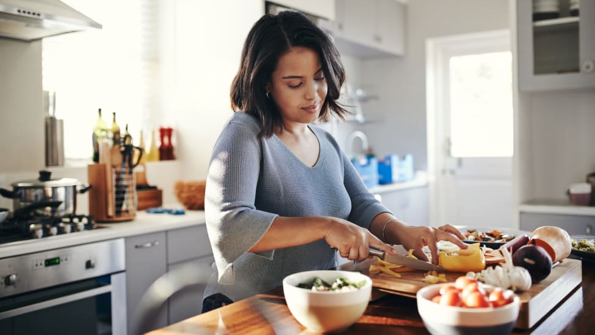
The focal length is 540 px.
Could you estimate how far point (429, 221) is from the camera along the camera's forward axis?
192 inches

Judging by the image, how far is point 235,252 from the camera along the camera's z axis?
1.22 metres

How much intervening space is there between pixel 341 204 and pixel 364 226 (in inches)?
3.9

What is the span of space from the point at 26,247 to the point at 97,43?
150 centimetres

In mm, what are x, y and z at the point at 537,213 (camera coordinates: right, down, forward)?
(1439, 275, 3262)

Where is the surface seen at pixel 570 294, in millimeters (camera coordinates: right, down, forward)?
(616, 286, 1228)

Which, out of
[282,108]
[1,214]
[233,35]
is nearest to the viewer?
[282,108]

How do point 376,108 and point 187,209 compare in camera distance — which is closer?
point 187,209

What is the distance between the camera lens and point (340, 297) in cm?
90

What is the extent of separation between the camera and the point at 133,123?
3244 mm

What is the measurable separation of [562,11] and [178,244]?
258 cm

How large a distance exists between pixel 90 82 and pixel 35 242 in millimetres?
1301

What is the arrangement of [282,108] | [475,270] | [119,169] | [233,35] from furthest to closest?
[233,35] → [119,169] → [282,108] → [475,270]

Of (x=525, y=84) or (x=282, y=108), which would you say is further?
(x=525, y=84)

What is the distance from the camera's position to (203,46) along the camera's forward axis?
10.6 feet

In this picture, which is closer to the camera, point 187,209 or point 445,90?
point 187,209

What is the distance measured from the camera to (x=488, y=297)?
2.93ft

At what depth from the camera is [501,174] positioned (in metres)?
4.60

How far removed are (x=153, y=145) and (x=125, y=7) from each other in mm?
825

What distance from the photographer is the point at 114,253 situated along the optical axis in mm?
2205

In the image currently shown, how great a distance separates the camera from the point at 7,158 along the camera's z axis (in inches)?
98.7

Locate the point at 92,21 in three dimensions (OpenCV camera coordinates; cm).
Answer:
(-87, -62, 232)

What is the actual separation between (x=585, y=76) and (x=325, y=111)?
219 cm
